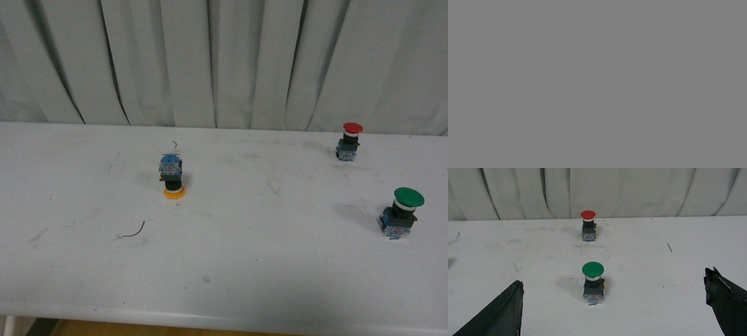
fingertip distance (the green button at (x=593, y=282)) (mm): 301
